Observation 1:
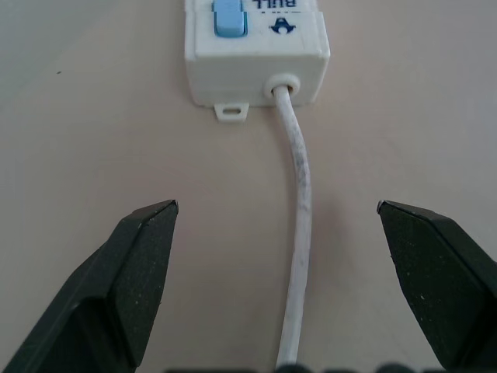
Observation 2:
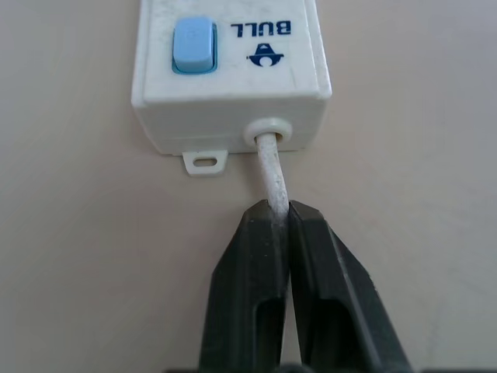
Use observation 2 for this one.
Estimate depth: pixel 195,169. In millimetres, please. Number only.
113

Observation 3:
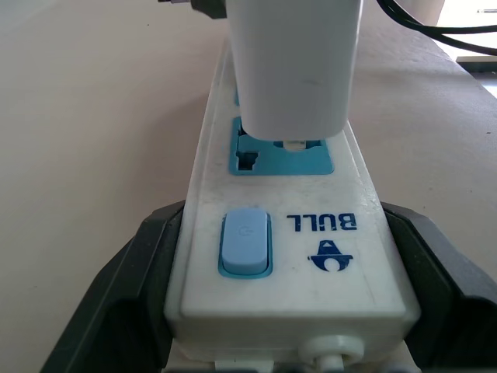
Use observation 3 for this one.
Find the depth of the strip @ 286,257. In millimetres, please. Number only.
75

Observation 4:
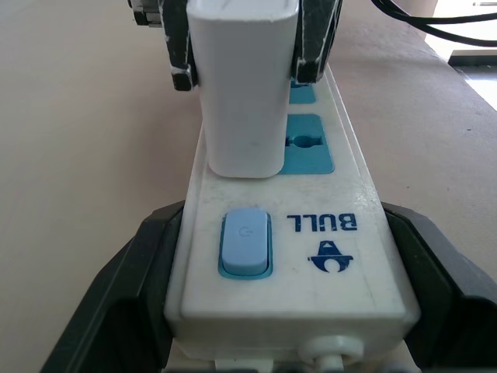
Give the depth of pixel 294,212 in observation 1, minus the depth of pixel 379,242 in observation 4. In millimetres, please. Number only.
50

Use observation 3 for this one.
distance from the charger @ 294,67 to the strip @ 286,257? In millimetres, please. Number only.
45

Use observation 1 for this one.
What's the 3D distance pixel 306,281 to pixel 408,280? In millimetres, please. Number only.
35

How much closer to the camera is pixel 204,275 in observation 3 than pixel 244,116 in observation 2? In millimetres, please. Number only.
27

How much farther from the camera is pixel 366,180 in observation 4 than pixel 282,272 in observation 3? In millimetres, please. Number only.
23

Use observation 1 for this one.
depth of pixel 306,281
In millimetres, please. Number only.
110

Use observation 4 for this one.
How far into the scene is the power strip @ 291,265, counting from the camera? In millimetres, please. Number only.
74

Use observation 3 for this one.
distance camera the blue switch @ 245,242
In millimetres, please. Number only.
75

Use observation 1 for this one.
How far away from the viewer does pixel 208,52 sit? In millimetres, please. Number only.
124

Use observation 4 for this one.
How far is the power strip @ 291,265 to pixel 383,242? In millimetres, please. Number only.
24

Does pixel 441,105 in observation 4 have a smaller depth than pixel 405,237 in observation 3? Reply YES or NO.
NO

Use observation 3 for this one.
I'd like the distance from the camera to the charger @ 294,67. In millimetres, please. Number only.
70

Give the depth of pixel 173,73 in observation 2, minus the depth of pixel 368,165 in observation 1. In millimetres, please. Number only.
-42

